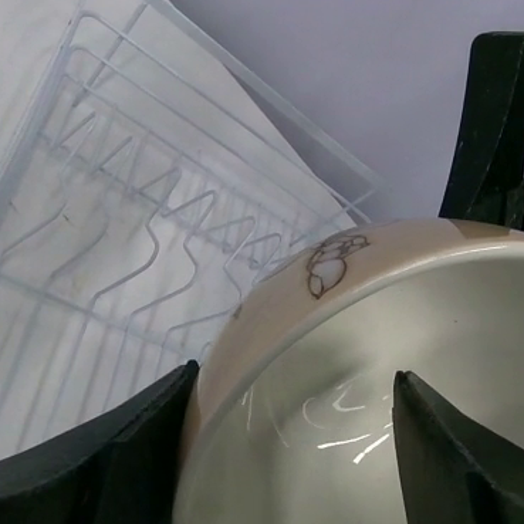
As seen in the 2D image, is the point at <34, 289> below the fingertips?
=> no
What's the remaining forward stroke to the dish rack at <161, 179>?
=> 11.9 in
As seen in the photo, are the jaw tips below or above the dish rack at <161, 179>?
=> below
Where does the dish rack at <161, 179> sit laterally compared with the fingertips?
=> left: 5.2 in
